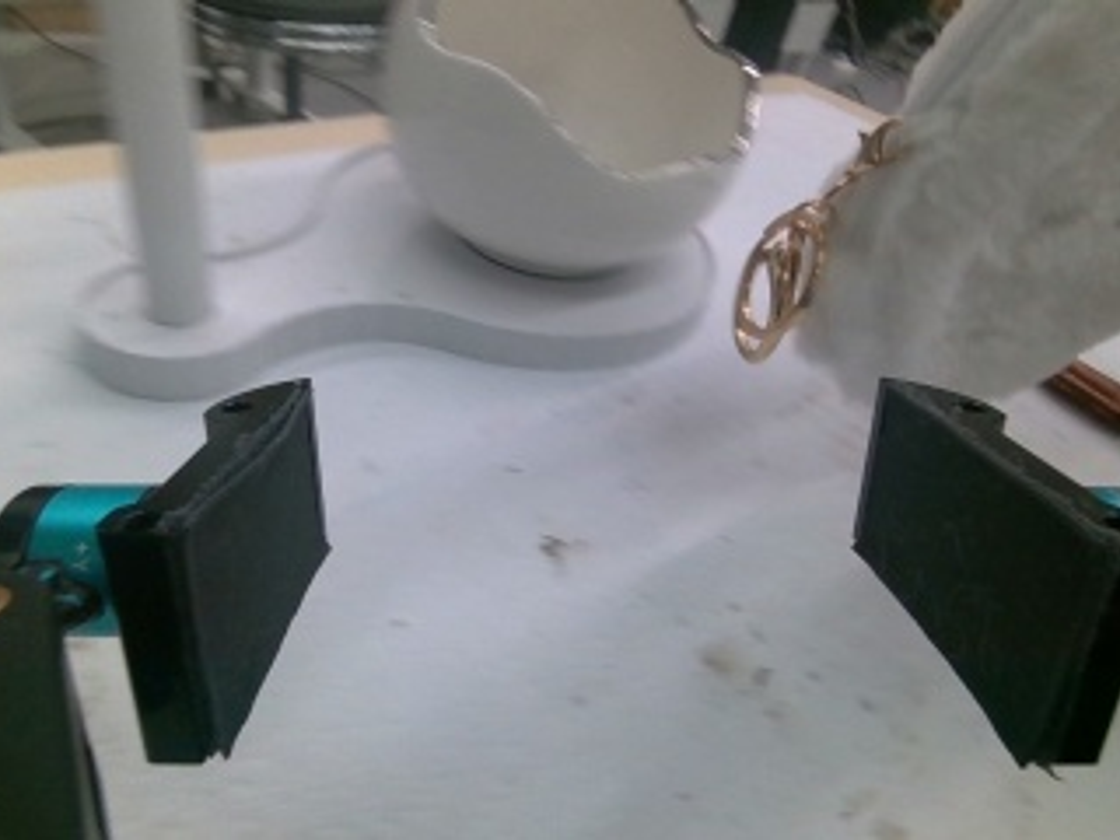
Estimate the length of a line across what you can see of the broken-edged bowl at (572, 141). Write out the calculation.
Physical size ~ 12.6 cm
Edges: (393, 136), (750, 136)
Size in pixels = 750 - 393 = 357 px
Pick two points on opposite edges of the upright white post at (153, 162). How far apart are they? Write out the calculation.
Physical size ~ 1.7 cm
Edges: (126, 165), (196, 159)
Size in pixels = sqrt((196 - 126)**2 + (165 - 159)**2) = 70 px
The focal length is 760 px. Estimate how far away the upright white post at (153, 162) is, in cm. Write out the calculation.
Distance = focal length * physical size / size in pixels = 760 * 1.7 / 70 = 18.5 cm
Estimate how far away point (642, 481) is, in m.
0.234
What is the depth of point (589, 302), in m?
0.281
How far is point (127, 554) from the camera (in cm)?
6.5
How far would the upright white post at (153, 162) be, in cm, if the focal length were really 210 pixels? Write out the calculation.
Distance = focal length * physical size / size in pixels = 210 * 1.7 / 70 = 5.1 cm
